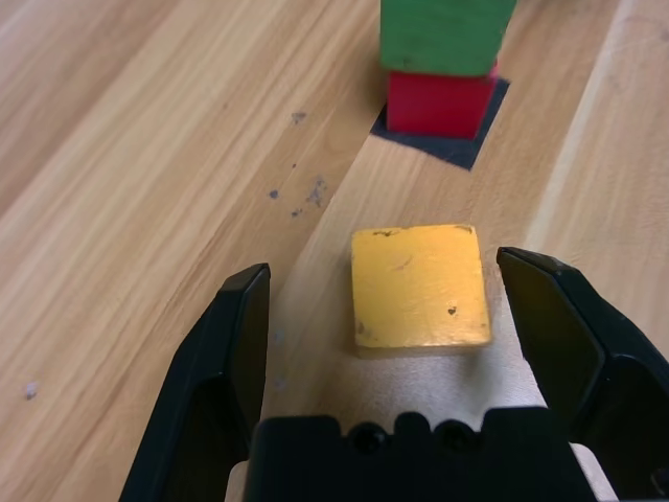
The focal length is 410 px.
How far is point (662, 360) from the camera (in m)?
0.071
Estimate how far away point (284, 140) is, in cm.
19.5
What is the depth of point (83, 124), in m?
0.207
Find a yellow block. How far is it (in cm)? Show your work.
Position in the image: (420, 286)
Opposite edges: (353, 291), (484, 283)
Size in the image = sqrt((484 - 353)^2 + (291 - 283)^2) = 131 px
Real size ≈ 4.0 cm
Distance from the camera = focal length * real size / size in the image = 410 * 4.0 / 131 = 12.5 cm
